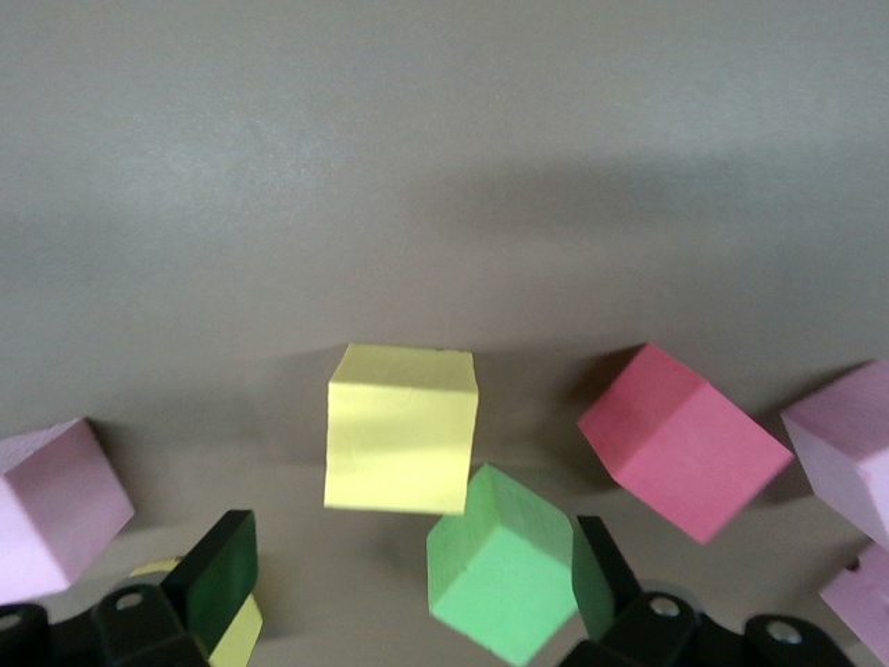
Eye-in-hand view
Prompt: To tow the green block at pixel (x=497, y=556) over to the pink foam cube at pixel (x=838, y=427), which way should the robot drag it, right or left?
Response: Right

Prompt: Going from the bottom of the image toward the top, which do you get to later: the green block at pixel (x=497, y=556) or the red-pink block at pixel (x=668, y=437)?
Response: The red-pink block

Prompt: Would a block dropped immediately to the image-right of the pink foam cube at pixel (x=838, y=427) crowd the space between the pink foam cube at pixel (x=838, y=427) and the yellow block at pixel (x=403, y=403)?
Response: No

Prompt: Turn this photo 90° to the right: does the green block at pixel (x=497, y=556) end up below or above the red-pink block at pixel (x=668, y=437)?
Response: Above

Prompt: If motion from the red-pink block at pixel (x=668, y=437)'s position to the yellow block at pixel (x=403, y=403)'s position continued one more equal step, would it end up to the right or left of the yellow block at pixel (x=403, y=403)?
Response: Left

